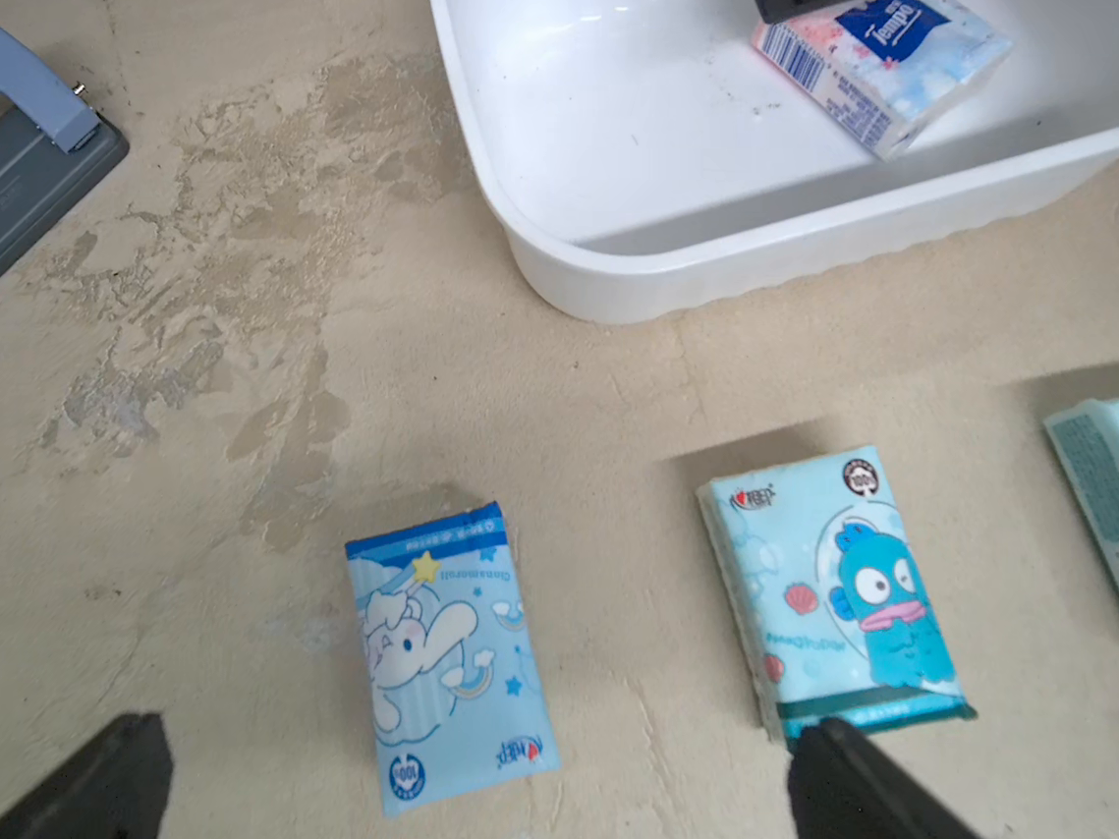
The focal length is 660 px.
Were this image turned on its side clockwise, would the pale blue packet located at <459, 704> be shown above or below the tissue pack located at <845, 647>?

Above

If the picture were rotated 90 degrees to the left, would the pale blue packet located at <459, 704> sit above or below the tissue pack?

Below

